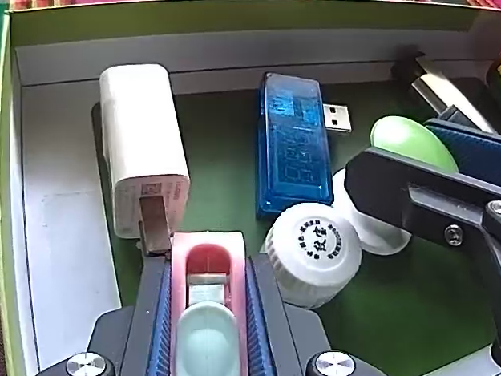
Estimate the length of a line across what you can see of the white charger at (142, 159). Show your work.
Real span: about 2.0 cm
Edges: (106, 165), (184, 153)
Span in the image = sqrt((184 - 106)^2 + (165 - 153)^2) = 79 px
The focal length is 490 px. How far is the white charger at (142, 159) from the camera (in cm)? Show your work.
Distance = focal length * real span / span in the image = 490 * 2.0 / 79 = 12.4 cm
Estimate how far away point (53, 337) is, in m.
0.121
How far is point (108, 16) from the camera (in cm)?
16.0
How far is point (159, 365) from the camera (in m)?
0.084
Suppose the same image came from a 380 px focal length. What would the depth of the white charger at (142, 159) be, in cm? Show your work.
Distance = focal length * real span / span in the image = 380 * 2.0 / 79 = 9.6 cm
